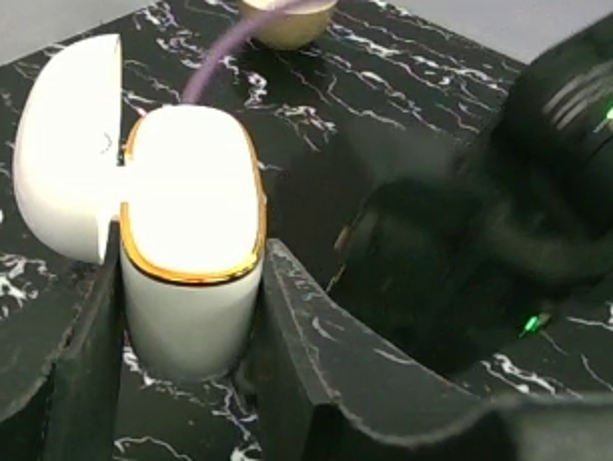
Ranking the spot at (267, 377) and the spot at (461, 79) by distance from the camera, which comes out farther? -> the spot at (461, 79)
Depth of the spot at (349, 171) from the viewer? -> 26.1 centimeters
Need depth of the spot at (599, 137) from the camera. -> 27.1 centimeters
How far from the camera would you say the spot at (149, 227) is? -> 11.7 centimeters
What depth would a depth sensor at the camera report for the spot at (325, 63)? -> 86.5 centimeters
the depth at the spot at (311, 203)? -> 27.4 centimeters
